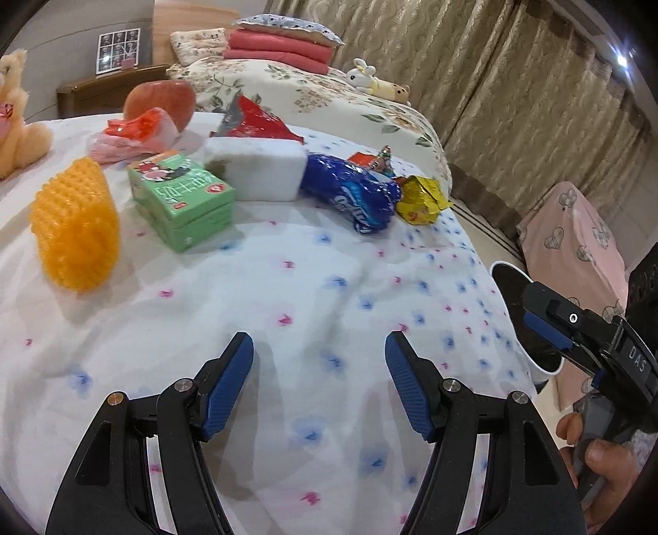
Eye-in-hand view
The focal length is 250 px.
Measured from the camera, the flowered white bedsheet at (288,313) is 5.6 inches away.
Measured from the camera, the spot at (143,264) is 5.1 inches away.
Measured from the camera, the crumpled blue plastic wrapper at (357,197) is 7.5 inches away.
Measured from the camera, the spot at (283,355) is 4.9 inches away.
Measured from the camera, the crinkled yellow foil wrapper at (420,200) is 8.8 inches away.
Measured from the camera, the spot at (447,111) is 57.3 inches away.
